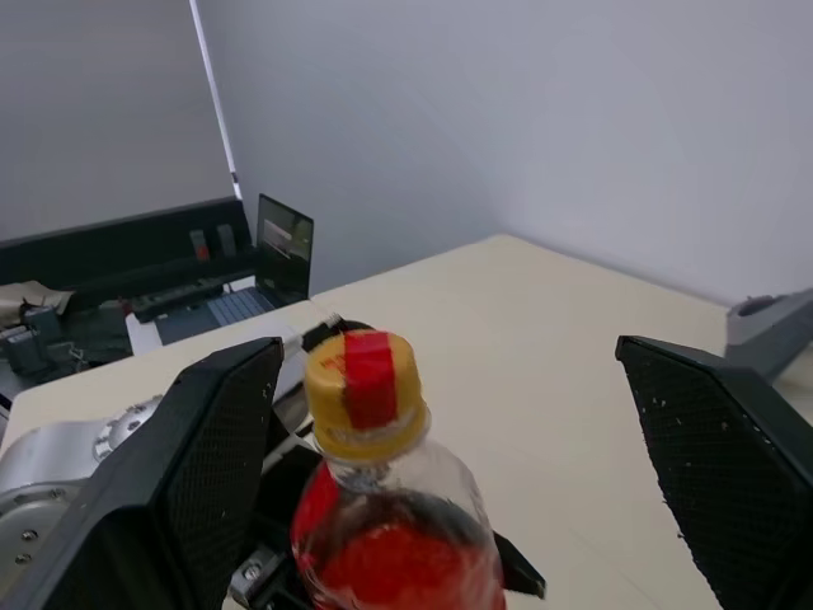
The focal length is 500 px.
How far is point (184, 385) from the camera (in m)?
0.07
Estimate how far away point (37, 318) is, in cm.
142.7
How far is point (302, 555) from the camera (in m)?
0.13
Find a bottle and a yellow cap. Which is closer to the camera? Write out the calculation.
Bottle: at (404, 488), depth ≈ 12.3 cm
Yellow cap: at (362, 381), depth ≈ 10.2 cm
Compare the depths: 10.2 < 12.3
Answer: yellow cap
